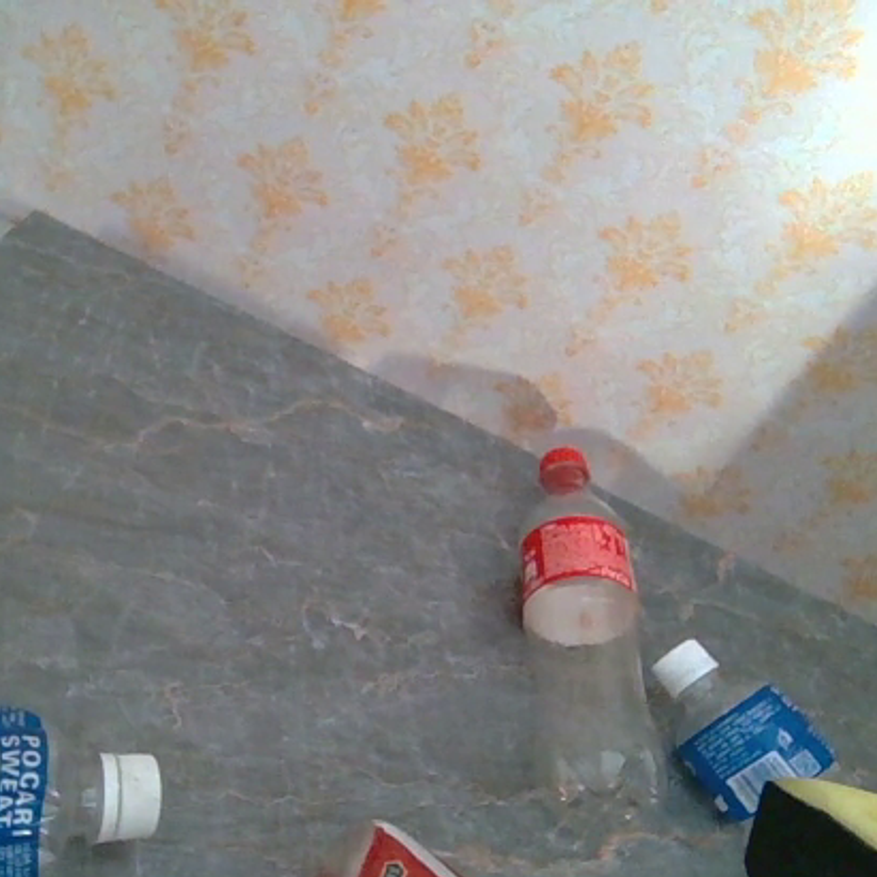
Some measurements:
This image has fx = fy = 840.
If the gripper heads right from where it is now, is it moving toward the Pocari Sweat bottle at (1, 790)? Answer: No
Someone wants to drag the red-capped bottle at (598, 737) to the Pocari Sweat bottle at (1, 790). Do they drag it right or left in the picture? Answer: Left
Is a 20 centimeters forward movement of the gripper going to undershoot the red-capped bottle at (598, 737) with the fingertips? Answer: Yes
